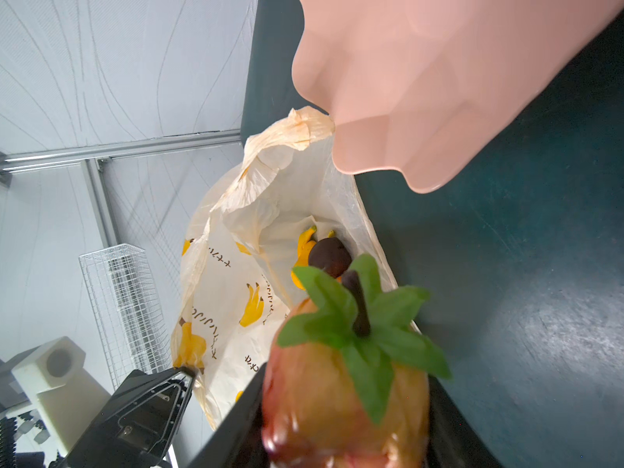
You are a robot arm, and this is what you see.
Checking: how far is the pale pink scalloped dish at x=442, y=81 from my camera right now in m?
Approx. 0.162 m
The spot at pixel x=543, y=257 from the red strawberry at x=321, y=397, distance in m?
Approx. 0.169 m
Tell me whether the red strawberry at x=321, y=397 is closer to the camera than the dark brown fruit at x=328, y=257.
Yep
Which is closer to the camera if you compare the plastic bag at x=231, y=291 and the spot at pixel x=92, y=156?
The plastic bag at x=231, y=291
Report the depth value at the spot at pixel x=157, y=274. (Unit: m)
Approx. 0.775 m
